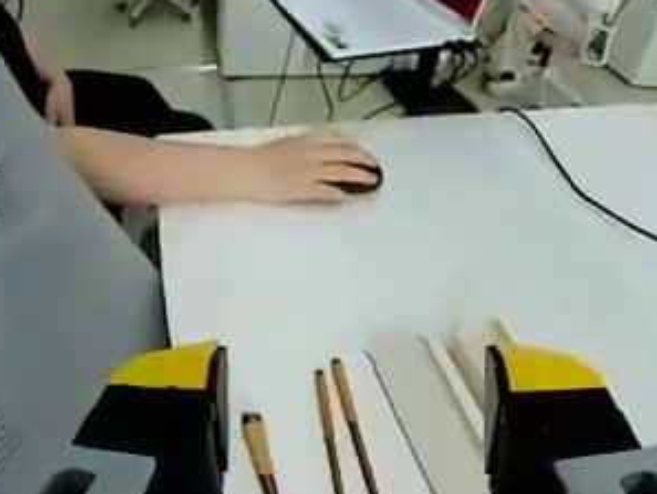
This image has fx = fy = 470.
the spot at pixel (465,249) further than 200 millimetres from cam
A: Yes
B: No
A: Yes
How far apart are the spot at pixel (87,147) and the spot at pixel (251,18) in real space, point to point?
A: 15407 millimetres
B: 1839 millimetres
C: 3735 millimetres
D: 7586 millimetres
B: 1839 millimetres
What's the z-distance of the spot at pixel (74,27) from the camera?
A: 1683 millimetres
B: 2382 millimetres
B: 2382 millimetres
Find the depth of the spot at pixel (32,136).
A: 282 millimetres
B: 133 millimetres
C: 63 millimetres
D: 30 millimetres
A: 282 millimetres
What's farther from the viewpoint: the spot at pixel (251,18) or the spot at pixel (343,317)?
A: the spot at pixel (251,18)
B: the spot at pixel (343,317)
A: the spot at pixel (251,18)
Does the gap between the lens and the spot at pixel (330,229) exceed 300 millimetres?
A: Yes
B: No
A: Yes
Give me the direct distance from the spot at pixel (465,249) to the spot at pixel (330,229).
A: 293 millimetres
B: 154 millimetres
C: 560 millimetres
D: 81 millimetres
B: 154 millimetres
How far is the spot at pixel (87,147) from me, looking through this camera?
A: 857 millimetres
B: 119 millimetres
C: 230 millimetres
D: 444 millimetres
D: 444 millimetres
